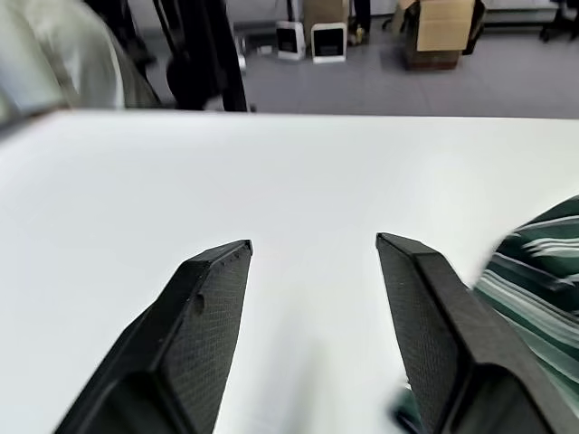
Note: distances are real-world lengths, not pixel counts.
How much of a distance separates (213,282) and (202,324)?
0.011 meters

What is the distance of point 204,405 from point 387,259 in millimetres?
65

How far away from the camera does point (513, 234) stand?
7.85 inches

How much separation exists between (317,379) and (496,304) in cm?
12.1

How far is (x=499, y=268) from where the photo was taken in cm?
18.7

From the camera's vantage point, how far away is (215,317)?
71mm

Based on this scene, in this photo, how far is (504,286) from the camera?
17.9 centimetres

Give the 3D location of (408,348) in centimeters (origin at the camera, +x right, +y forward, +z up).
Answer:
(3.0, 7.4, -3.1)

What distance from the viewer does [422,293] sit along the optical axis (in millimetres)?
64

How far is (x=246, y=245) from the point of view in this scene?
0.100 metres

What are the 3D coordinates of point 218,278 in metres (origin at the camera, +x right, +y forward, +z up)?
(-0.022, 0.075, -0.013)

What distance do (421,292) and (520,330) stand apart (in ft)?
0.477

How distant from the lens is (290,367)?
0.160 metres

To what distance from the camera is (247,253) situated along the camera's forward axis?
0.332ft

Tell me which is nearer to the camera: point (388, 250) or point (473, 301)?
point (473, 301)

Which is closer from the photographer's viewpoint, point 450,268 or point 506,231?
point 450,268

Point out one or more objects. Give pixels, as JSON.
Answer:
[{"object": "white table", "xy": [272, 181]}]

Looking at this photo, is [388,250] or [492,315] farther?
[388,250]
